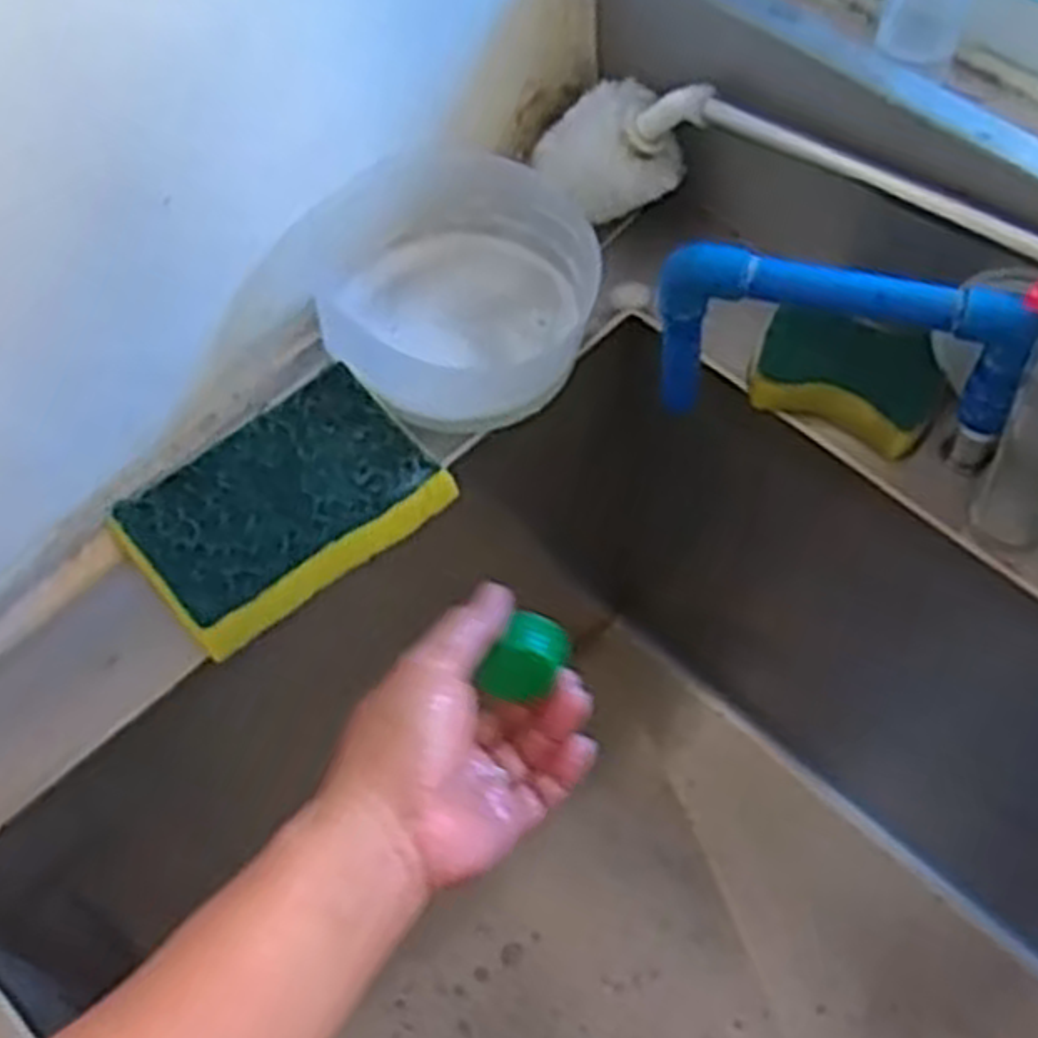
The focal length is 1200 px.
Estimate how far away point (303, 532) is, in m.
0.591
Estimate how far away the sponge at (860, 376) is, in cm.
64.7
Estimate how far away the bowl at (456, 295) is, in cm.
67.0
